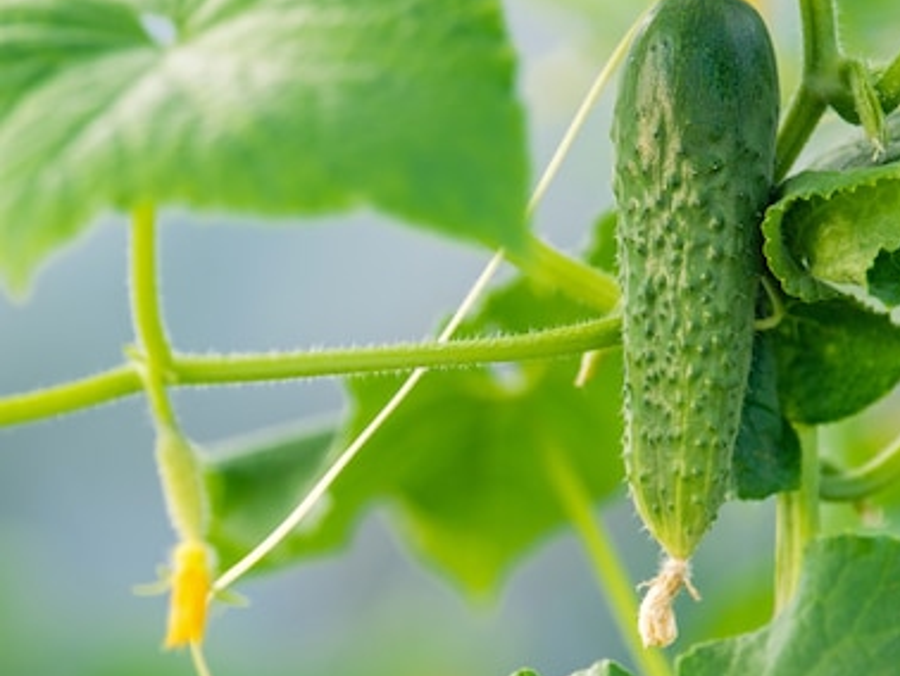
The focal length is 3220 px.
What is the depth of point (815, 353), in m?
0.58
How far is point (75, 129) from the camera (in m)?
0.45
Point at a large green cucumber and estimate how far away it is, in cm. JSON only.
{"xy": [691, 258], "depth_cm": 54.6}
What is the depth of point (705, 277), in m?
0.55
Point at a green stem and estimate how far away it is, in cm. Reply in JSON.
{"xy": [396, 358], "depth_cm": 53.4}
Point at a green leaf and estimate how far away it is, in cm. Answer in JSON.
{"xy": [444, 458], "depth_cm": 77.2}
